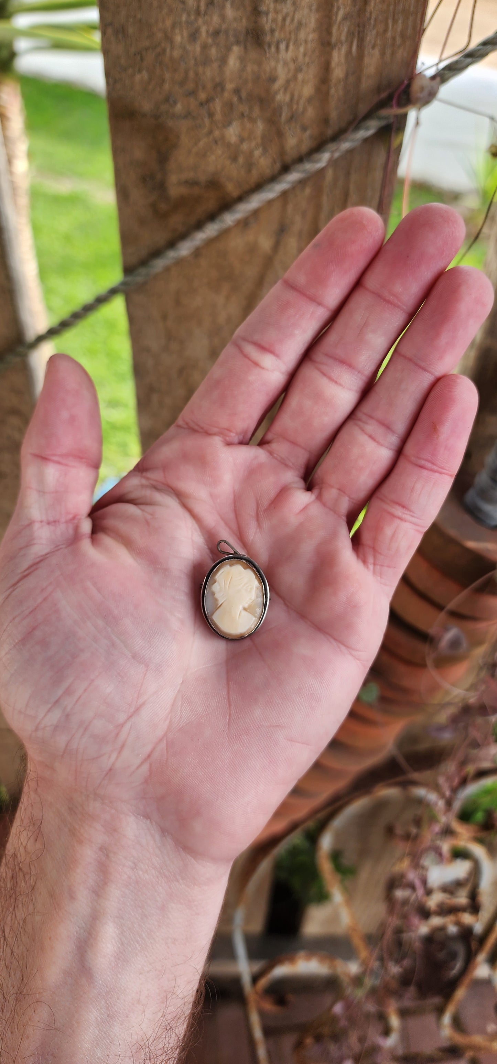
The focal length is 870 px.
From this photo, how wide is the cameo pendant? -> roughly 19 mm
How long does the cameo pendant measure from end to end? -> 27 mm.
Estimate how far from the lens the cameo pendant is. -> It's about 239 mm away.
